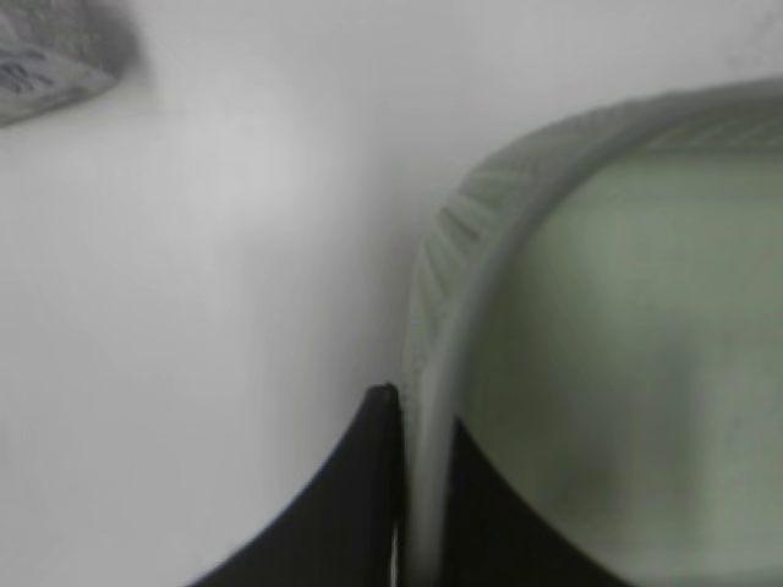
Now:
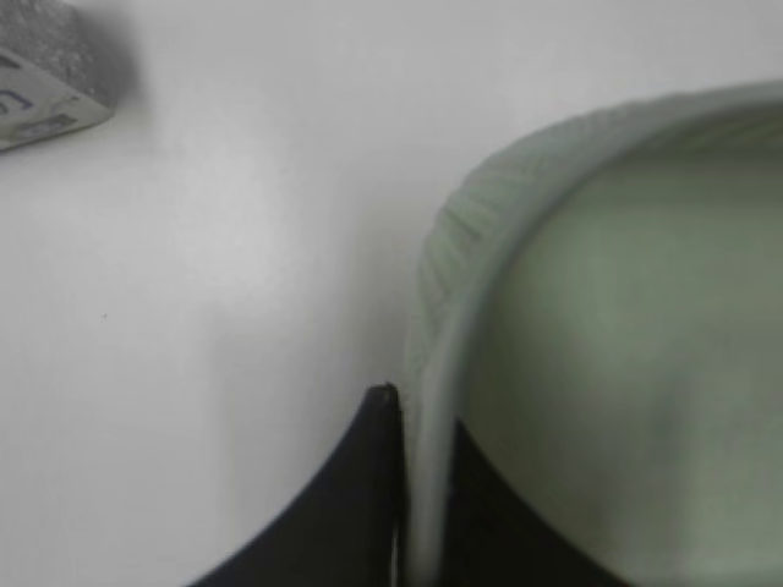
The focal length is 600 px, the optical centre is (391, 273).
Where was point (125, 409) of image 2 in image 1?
[149, 333]
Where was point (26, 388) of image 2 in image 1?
[66, 318]
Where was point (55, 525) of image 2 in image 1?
[99, 427]
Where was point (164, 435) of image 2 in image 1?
[183, 354]
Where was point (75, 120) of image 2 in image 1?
[87, 90]
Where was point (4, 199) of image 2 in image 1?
[33, 160]
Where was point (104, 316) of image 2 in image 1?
[125, 257]
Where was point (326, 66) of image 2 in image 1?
[302, 32]
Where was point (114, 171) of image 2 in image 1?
[124, 133]
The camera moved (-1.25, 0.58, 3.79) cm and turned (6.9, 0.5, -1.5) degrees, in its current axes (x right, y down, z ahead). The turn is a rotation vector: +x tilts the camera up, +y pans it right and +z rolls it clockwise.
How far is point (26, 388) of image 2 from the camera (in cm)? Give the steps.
In image 1: (66, 318)
Lens distortion: small
Without the rotation = (66, 318) rotated by (-6.9, -0.5, 1.5) degrees = (52, 383)
Parallax in x = 52 - 26 = 26 px
Pixels from centre = 52 - 391 = -339 px
Depth = (focal length * move right - pixels from centre * move ahead) / parallax = (600 * (-1.25) - (-339) * 3.79) / 26 = (-750 - (-1284.81)) / 26 = 534.81 / 26 = 20.6 cm
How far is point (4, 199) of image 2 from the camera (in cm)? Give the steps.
In image 1: (33, 160)
Lens distortion: small
Without the rotation = (33, 160) rotated by (-6.9, -0.5, 1.5) degrees = (34, 224)
Parallax in x = 34 - 4 = 30 px
Pixels from centre = 34 - 391 = -357 px
Depth = (focal length * move right - pixels from centre * move ahead) / parallax = (600 * (-1.25) - (-357) * 3.79) / 30 = (-750 - (-1353.03)) / 30 = 603.03 / 30 = 20.1 cm
